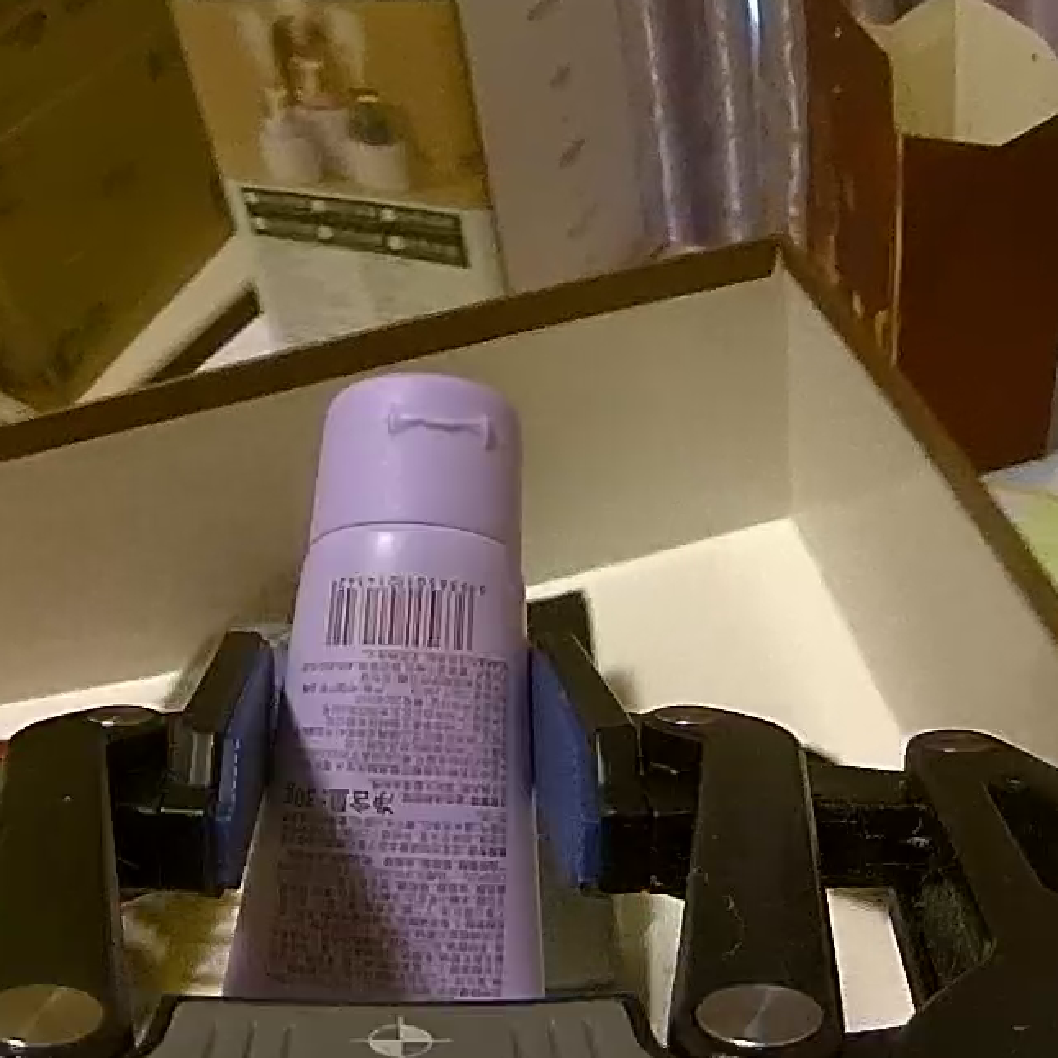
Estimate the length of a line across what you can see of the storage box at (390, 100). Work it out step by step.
True span ≈ 18.1 cm
Opposite edges: (212, 143), (620, 46)
Span in the image = √((620 - 212)² + (143 - 46)²) = 419 px
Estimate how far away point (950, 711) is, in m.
0.297
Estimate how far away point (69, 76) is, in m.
1.163
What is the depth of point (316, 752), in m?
0.127
